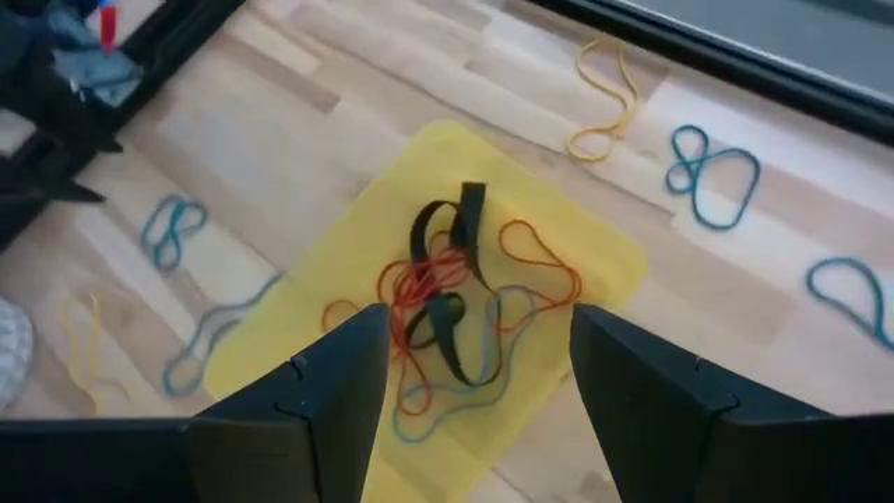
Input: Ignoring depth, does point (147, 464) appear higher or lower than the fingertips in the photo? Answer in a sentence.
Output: In the photo, point (147, 464) appears lower than the fingertips.
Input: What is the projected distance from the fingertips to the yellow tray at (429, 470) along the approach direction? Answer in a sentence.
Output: The axial distance from the jaws to the yellow tray is 14.8 centimeters.
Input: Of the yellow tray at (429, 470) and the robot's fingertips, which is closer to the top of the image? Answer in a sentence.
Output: The robot's fingertips are nearer the top of the image than the yellow tray at (429, 470).
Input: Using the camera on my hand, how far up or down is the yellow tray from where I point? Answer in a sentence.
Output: In the wrist view, the vertical jog that puts the tool tip in line with the yellow tray is 20.0 centimeters down.
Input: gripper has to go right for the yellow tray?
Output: no
